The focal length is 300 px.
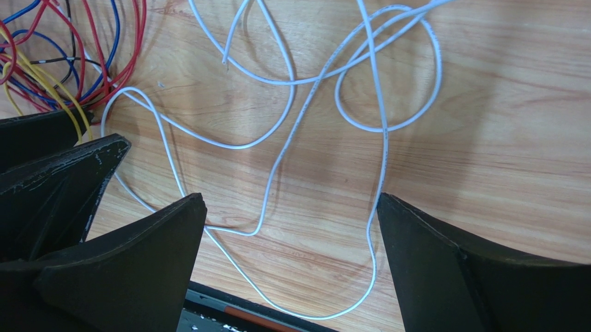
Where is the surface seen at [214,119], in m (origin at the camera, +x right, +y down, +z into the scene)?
(-0.044, -0.027, 0.172)

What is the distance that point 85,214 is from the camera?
171 millimetres

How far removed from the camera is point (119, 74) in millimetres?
175

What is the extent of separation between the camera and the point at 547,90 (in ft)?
0.39

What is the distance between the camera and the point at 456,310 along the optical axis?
0.252ft

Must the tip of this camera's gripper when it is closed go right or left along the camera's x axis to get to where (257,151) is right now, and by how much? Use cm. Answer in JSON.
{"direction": "left", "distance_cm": 1.9}

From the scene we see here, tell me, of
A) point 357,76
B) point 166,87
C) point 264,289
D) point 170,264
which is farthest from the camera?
point 264,289

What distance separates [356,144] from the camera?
0.15 metres

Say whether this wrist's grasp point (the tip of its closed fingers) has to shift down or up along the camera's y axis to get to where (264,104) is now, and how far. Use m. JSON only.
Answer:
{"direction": "up", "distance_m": 0.049}

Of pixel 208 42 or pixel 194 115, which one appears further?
pixel 194 115

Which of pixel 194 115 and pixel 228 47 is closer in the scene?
pixel 228 47

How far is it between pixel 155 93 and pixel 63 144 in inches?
2.81

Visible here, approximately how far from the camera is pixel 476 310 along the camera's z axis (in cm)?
6.8

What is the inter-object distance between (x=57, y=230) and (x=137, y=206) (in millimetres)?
66

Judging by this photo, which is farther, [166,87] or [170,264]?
[166,87]

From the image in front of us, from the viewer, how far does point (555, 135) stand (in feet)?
0.41

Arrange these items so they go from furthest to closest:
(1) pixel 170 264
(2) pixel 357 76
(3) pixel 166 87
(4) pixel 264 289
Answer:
(4) pixel 264 289 > (3) pixel 166 87 > (2) pixel 357 76 > (1) pixel 170 264

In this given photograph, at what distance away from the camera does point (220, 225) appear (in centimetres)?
20.8

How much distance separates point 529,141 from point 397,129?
5.5 cm

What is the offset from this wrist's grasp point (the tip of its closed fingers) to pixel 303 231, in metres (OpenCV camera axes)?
(0.008, 0.025, 0.038)

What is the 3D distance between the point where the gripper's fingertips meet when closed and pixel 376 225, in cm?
5.6

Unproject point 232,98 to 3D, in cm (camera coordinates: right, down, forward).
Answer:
(-3.3, -3.7, 16.3)

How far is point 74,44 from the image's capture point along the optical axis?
179 mm

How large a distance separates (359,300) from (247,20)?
0.18m

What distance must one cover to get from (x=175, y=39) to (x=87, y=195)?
10.3cm

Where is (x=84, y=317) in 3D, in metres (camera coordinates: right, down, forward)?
(-0.046, 0.034, 0.065)

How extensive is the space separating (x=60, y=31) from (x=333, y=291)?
23.8 centimetres
